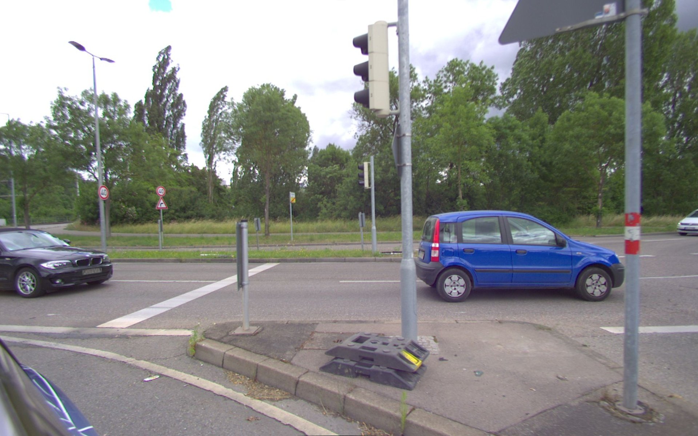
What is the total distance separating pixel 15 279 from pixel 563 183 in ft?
124

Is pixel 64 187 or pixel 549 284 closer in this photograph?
pixel 549 284

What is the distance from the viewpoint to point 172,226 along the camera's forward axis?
3323 cm

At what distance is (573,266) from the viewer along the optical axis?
20.1 feet

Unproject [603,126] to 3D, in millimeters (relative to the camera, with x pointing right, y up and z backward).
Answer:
(17277, 5858, -24114)

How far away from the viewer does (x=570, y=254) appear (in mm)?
5954

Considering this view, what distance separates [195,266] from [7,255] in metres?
5.25

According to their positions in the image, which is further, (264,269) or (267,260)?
(267,260)

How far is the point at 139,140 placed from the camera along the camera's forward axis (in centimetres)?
2556

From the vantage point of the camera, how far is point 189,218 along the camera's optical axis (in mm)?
40455

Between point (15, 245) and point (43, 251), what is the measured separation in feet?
5.94

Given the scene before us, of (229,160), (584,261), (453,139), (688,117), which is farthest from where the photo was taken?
(688,117)

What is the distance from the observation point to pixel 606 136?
2328cm

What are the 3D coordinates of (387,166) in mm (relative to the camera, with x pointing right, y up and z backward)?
(3988, 4439, -32679)

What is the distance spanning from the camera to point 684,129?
148ft

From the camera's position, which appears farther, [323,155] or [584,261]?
[323,155]

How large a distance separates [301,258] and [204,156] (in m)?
37.2

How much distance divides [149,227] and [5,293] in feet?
90.8

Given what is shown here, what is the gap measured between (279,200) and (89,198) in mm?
21564

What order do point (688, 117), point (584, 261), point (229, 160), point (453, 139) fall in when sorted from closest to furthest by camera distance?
1. point (584, 261)
2. point (453, 139)
3. point (229, 160)
4. point (688, 117)

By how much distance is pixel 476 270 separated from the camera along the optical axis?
597cm

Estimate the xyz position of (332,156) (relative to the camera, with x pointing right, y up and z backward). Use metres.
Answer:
(-1.52, 7.82, -48.19)

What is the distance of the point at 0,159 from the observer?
93.8 feet
